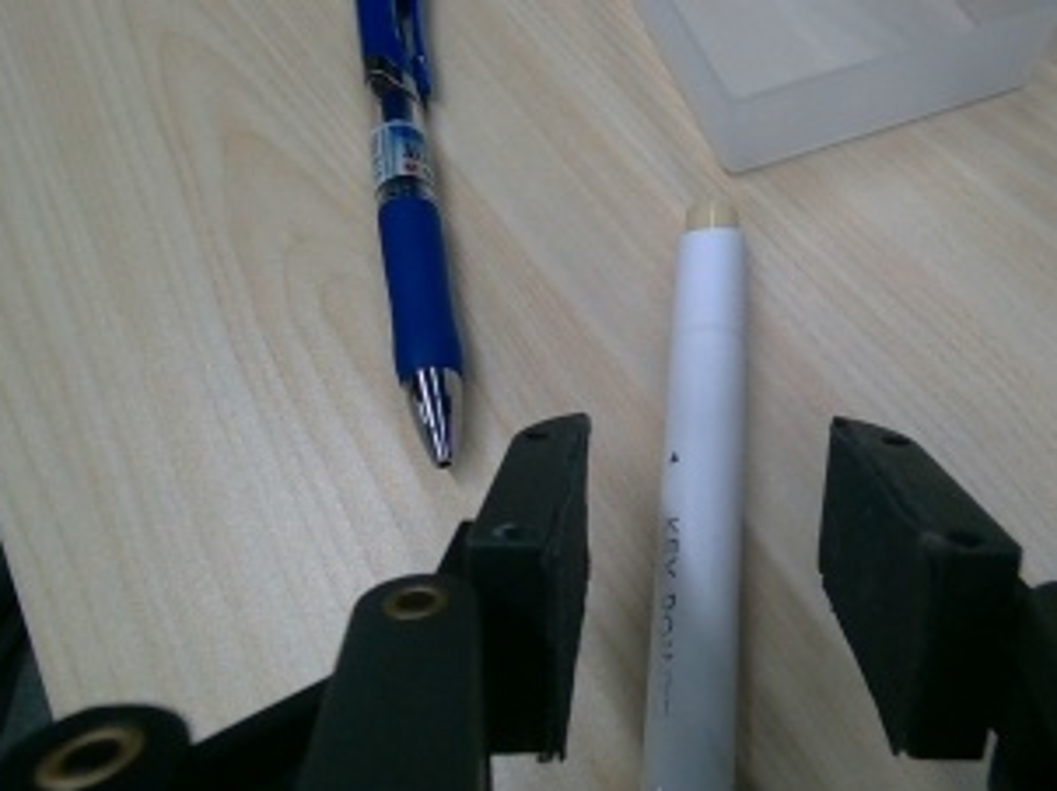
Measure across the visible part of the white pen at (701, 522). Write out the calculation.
Real span ≈ 1.2 cm
Opposite edges: (662, 520), (739, 524)
Span in pixels = sqrt((739 - 662)^2 + (524 - 520)^2) = 77 px
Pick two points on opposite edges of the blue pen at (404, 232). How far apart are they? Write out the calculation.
Real span ≈ 1.2 cm
Opposite edges: (379, 235), (442, 228)
Span in pixels = sqrt((442 - 379)^2 + (235 - 228)^2) = 63 px
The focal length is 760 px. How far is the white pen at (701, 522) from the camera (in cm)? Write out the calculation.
Depth = focal length * real span / span in pixels = 760 * 1.2 / 77 = 11.8 cm
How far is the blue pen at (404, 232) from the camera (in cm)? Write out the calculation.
Depth = focal length * real span / span in pixels = 760 * 1.2 / 63 = 14.5 cm
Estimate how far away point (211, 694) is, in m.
0.119
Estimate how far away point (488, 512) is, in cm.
7.3
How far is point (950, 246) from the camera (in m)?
0.145
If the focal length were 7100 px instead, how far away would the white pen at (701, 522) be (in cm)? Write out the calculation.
Depth = focal length * real span / span in pixels = 7100 * 1.2 / 77 = 110.6 cm
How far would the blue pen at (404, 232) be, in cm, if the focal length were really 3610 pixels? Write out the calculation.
Depth = focal length * real span / span in pixels = 3610 * 1.2 / 63 = 68.8 cm
